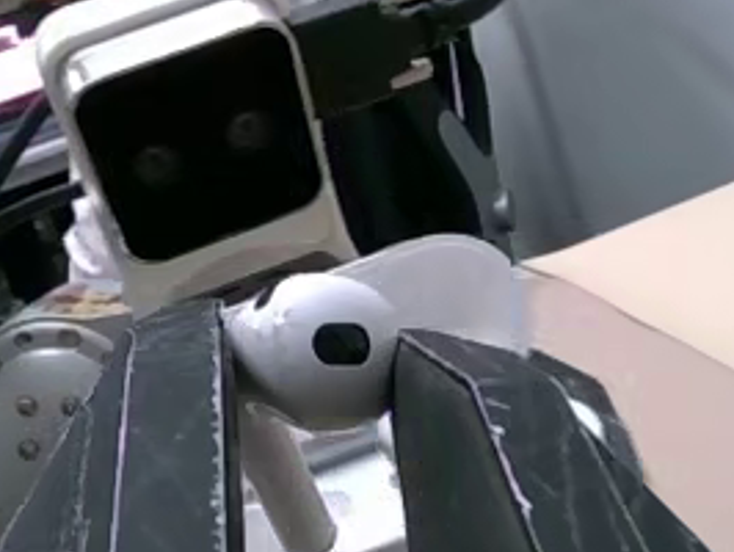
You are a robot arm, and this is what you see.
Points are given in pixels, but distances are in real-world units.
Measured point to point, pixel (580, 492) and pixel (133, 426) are 0.029 metres apart.
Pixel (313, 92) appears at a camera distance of 0.205 metres.
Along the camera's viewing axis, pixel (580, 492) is 0.071 metres out.
